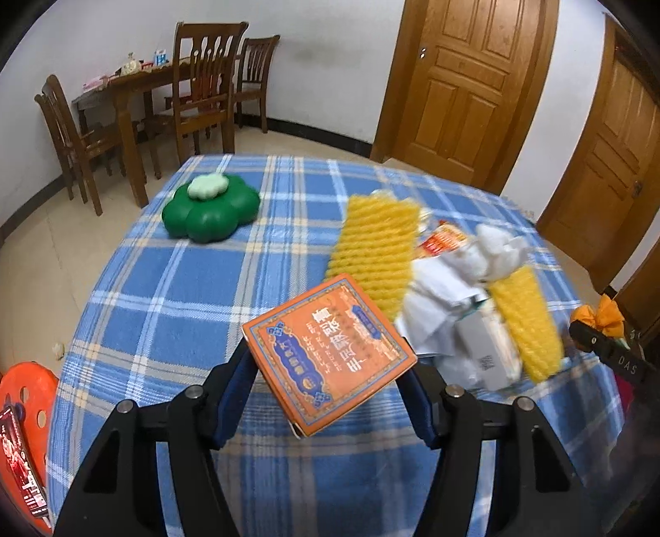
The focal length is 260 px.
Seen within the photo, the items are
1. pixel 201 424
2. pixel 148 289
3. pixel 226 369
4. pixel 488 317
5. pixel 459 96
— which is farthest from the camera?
pixel 459 96

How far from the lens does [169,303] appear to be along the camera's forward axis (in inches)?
6.26

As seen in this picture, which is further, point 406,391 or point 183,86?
point 183,86

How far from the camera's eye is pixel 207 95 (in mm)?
977

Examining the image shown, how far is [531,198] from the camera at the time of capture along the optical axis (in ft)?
4.35

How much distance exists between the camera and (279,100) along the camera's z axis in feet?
5.96

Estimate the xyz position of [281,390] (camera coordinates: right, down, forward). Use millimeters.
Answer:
(-15, 38, 73)

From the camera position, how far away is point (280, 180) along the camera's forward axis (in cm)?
29.4

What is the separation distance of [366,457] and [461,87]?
2.03 m

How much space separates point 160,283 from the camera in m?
0.17

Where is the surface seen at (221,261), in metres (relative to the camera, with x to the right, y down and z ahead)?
(-0.087, -0.006, 0.193)

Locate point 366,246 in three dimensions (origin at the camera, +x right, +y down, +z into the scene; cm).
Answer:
(2.3, -1.4, 16.5)

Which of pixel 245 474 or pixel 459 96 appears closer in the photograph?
pixel 245 474

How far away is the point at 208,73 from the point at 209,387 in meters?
1.39

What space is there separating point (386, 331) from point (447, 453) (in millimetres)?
48

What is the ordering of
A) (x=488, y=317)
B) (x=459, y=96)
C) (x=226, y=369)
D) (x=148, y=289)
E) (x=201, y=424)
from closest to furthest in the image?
(x=201, y=424)
(x=226, y=369)
(x=488, y=317)
(x=148, y=289)
(x=459, y=96)

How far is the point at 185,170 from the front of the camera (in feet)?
0.97

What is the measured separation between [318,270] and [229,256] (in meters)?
0.07

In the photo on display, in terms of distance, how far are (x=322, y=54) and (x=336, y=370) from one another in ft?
6.88

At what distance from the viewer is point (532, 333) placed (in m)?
0.12

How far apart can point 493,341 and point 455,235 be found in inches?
5.41

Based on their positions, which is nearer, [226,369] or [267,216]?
[226,369]

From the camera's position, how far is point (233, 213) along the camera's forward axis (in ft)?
0.68
